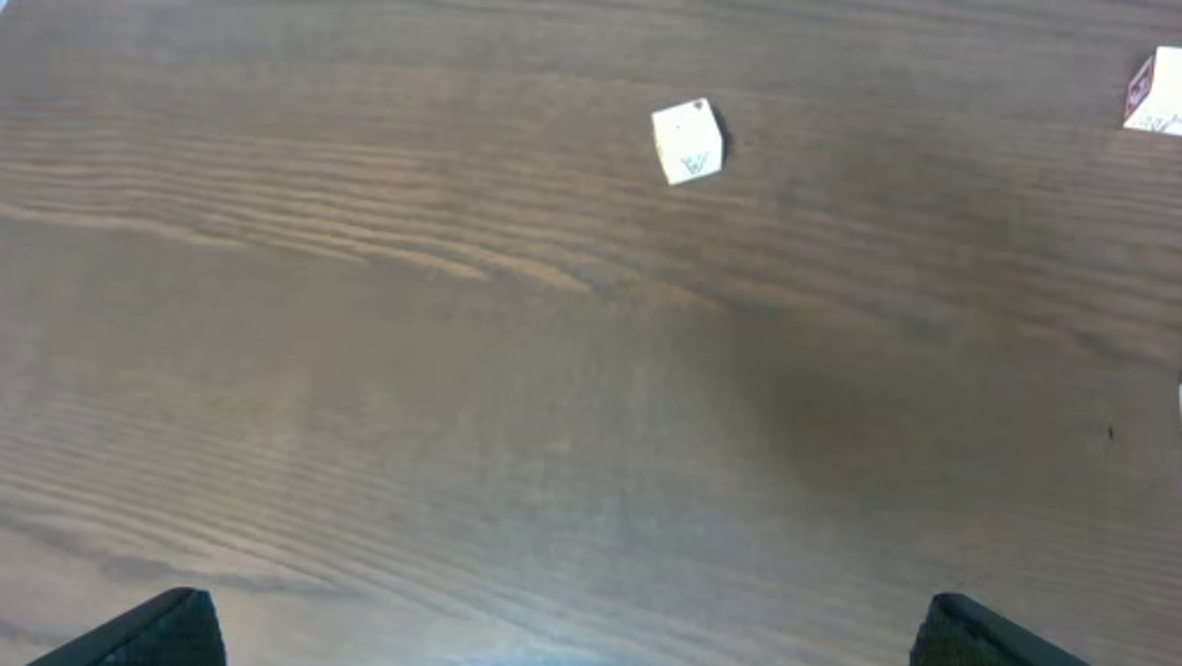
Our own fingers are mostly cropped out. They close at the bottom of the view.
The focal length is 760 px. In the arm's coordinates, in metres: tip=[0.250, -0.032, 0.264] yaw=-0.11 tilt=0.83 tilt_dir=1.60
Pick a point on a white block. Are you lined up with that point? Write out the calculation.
White block: pixel (1176, 89)
Where the gripper would land if lowered vertically: (644, 647)
Gap right in the picture ≈ 0.268 m
Gap up in the picture ≈ 0.258 m
Picture right, in the arm's axes = (cos(yaw), sin(yaw)) = (cos(-0.11), sin(-0.11)) = (0.994, -0.110)
Picture up, in the arm's axes = (-sin(yaw), cos(yaw)) = (0.110, 0.994)
Move = gap right × picture right + gap up × picture up = 0.268 × (0.994, -0.110) + 0.258 × (0.110, 0.994) = (0.295, 0.227) m
New position = tip + move = (0.250, -0.032) + (0.295, 0.227) = (0.545, 0.195) m
Distance to move = √(0.295² + 0.227²) = 0.372 m
Lined up (within 0.02 m)? 0.372 ≥ 0.02, so no
